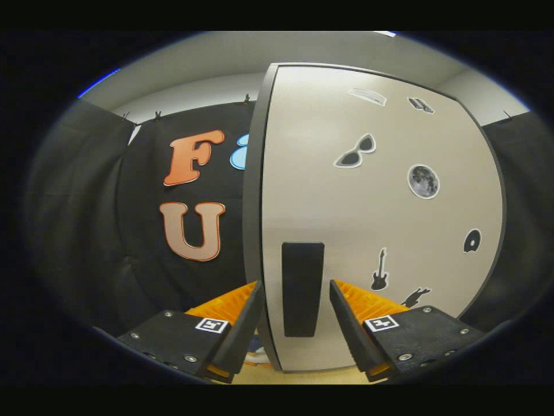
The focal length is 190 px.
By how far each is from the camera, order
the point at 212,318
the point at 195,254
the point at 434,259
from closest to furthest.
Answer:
the point at 212,318 < the point at 434,259 < the point at 195,254

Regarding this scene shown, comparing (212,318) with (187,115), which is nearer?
(212,318)

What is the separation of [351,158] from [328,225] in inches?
3.32

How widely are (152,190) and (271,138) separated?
2.816 ft

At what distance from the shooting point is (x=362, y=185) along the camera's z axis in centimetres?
17.2

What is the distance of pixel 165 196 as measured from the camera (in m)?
0.770

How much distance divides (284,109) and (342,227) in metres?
0.166

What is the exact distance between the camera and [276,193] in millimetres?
183

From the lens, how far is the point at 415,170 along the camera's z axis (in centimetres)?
16.4

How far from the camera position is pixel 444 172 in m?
0.158

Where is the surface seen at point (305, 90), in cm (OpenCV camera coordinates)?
(3.2, -17.1, 18.8)

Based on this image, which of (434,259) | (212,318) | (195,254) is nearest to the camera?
(212,318)

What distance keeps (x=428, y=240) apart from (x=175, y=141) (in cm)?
104.4

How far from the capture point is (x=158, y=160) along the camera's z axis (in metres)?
0.777

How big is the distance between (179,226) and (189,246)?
114mm

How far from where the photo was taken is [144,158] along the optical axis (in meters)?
0.766

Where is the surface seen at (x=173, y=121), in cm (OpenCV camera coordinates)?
(-60.3, -55.9, 81.5)

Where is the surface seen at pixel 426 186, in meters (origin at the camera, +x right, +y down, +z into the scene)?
(0.175, -0.031, 0.162)

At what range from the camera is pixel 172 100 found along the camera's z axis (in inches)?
35.24

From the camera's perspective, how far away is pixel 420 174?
0.163 meters

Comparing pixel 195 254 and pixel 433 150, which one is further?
pixel 195 254

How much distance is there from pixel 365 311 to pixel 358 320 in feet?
0.042

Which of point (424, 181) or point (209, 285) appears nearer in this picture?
point (424, 181)
